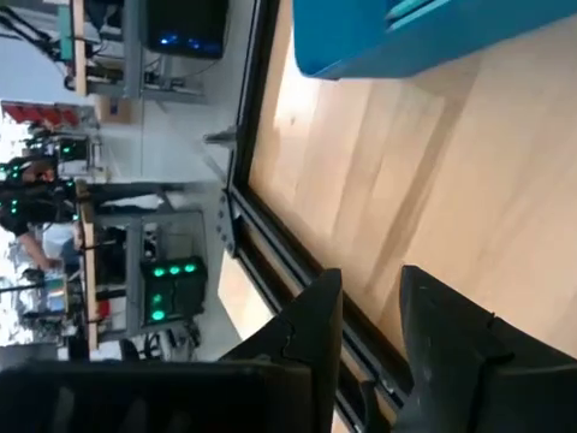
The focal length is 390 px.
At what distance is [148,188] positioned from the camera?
3655 mm

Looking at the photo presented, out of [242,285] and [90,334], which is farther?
[90,334]

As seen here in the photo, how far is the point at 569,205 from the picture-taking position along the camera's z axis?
163 millimetres

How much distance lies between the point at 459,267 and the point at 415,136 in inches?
3.36

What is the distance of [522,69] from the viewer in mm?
177

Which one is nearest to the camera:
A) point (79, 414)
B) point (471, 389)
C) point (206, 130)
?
point (79, 414)

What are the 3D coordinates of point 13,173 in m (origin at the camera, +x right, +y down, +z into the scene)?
(-2.033, -0.317, 3.092)

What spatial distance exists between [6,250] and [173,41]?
7.949ft

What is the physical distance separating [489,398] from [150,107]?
194.44 inches

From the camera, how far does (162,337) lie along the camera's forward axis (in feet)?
12.40

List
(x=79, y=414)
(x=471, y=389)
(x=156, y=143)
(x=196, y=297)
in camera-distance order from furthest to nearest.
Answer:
(x=156, y=143) > (x=196, y=297) > (x=471, y=389) > (x=79, y=414)

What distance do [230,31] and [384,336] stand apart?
2.73 metres

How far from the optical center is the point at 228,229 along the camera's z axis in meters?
0.46

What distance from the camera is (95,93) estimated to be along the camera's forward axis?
2.74 meters

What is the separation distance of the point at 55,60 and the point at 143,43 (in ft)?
2.13

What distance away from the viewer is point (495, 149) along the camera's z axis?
0.19m

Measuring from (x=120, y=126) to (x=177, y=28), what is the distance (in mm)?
3228

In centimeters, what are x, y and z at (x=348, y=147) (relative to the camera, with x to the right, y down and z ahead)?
(4.7, -5.3, 29.8)

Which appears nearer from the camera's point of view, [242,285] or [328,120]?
[328,120]

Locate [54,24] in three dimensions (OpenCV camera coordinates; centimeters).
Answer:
(-153.7, -126.9, 272.9)

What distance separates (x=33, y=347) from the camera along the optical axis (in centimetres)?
336.9

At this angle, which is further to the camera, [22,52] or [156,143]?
[156,143]

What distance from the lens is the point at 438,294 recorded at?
0.269 ft
